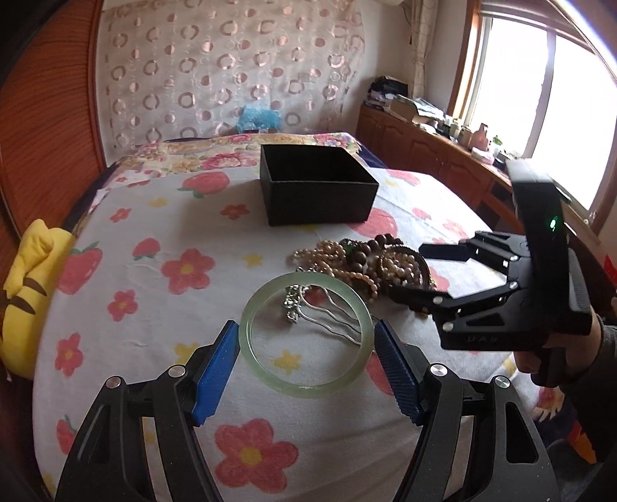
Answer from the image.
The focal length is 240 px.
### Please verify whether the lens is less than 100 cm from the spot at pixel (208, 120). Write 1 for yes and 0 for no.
0

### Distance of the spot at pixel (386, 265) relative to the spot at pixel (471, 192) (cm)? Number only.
134.1

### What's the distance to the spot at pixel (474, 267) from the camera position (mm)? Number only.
269

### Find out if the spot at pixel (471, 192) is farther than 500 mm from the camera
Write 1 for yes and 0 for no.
1

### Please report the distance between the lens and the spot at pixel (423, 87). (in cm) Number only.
152.4

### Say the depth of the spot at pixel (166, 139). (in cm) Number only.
159.3

